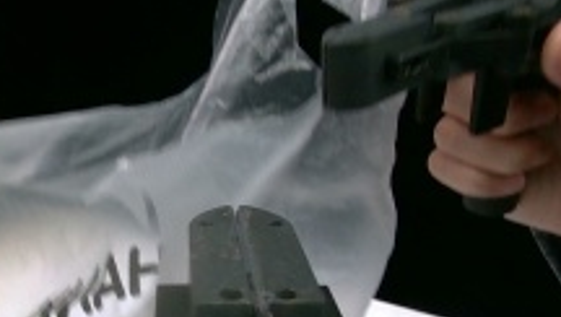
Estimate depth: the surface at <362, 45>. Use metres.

0.185

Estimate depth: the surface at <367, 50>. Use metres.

0.185

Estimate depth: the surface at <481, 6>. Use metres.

0.211

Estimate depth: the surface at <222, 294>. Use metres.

0.083

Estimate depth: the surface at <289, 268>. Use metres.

0.091

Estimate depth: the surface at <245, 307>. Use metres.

0.080

